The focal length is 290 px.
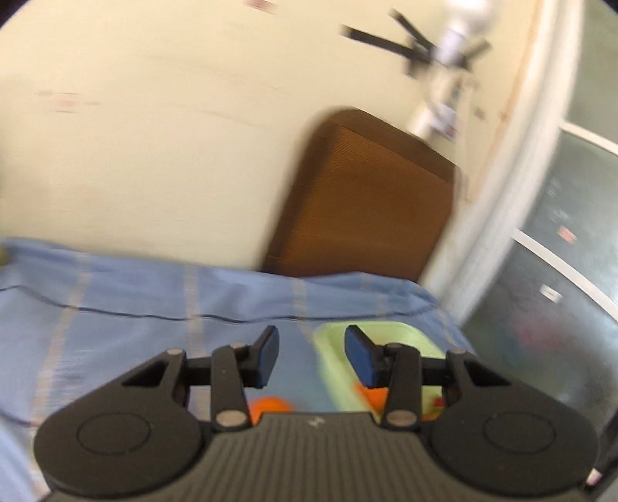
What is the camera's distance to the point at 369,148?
0.37 meters

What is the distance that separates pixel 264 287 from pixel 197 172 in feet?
0.59

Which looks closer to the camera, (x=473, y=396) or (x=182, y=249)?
(x=473, y=396)

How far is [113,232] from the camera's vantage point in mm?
312

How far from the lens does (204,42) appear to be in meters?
0.24

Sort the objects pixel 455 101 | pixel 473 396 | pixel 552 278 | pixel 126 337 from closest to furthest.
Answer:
pixel 473 396 < pixel 126 337 < pixel 455 101 < pixel 552 278

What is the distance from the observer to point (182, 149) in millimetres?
301

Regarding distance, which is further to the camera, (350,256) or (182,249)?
(350,256)

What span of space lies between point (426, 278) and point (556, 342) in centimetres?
34.2

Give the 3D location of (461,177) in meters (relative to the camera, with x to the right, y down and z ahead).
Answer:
(0.291, -0.176, 0.508)

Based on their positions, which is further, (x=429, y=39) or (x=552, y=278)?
(x=552, y=278)

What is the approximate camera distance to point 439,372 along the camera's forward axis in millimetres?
92

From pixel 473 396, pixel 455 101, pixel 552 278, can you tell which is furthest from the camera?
pixel 552 278

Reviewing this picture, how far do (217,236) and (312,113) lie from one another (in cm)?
21.1

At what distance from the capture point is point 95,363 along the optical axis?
19.7 cm

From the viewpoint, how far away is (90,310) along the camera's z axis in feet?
0.81

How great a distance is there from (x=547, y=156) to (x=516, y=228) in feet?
0.58

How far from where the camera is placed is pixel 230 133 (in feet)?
1.03

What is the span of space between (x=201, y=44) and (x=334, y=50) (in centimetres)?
17.0

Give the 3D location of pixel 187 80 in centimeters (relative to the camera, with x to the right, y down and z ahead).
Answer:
(-14.8, -21.3, 25.7)

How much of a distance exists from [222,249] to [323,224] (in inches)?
6.01

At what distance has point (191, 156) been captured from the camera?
1.018ft

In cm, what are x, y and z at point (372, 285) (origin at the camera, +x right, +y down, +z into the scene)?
(10.1, 3.5, 51.5)
